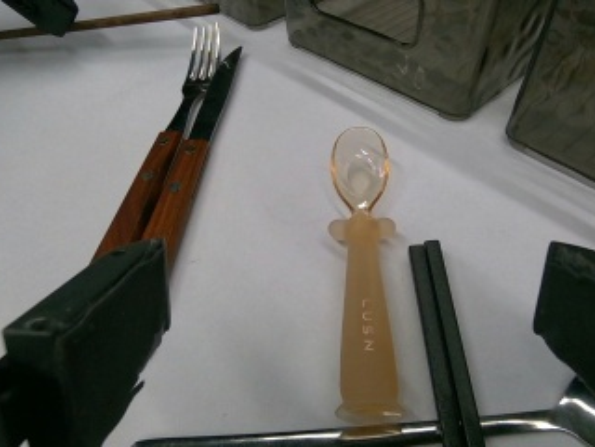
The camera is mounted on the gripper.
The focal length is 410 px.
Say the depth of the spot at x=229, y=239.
18.1 cm
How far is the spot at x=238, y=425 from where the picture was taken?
13.0 cm
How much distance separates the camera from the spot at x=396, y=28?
21.6 cm
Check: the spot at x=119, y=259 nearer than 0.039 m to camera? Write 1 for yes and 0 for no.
0
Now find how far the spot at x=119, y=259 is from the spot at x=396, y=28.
20.1 cm
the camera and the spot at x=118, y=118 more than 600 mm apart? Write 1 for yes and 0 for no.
0
